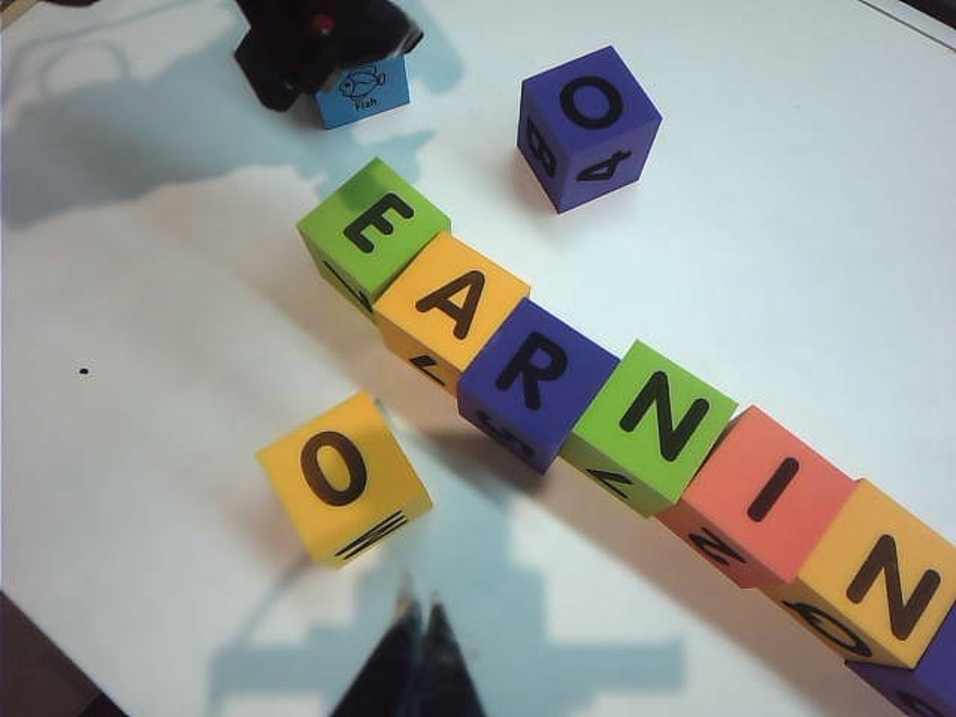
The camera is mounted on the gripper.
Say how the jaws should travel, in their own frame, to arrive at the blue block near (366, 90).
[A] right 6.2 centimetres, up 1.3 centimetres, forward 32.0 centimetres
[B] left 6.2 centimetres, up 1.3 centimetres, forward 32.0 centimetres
B
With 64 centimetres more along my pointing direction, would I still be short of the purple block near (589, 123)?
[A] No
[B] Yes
A
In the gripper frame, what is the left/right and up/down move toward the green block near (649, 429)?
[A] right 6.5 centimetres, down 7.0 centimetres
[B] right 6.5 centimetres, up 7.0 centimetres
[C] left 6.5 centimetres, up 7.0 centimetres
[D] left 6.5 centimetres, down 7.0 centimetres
A
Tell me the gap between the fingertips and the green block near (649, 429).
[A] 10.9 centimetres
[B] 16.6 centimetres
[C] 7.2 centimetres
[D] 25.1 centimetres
B
